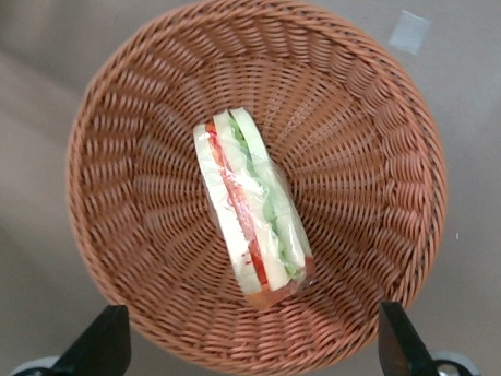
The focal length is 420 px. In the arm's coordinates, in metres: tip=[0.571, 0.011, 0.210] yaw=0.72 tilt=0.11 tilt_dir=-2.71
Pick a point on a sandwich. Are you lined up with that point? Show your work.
Sandwich: at (261, 226)
Where the gripper would land: (283, 206)
Offset right in the image ~ -0.013 m
Offset up in the image ~ -0.011 m
Image right, in the arm's axes = (cos(yaw), sin(yaw)) = (cos(0.72), sin(0.72)) = (0.752, 0.659)
Image up, in the arm's axes = (-sin(yaw), cos(yaw)) = (-0.659, 0.752)
Move = offset right * image right + offset up * image up = -0.013 * (0.752, 0.659) + (-0.011) * (-0.659, 0.752) = (-0.003, -0.017) m
Goal = tip + move = (0.571, 0.011) + (-0.003, -0.017) = (0.568, -0.006) m
Length of the move = sqrt((-0.003)**2 + (-0.017)**2) = 0.017 m
Lined up (within 0.02 m)? 0.017 < 0.02, so yes
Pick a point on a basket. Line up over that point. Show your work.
Basket: at (346, 125)
Where the gripper would land: (283, 206)
Offset right in the image ~ 0.046 m
Offset up in the image ~ 0.050 m
Image right, in the arm's axes = (cos(yaw), sin(yaw)) = (cos(0.72), sin(0.72)) = (0.752, 0.659)
Image up, in the arm's axes = (-sin(yaw), cos(yaw)) = (-0.659, 0.752)
Move = offset right * image right + offset up * image up = 0.046 * (0.752, 0.659) + 0.050 * (-0.659, 0.752) = (0.002, 0.068) m
Goal = tip + move = (0.571, 0.011) + (0.002, 0.068) = (0.573, 0.079) m
Length of the move = sqrt(0.002**2 + 0.068**2) = 0.068 m
Already lined up (within 0.02 m)? 0.068 >= 0.02, so no
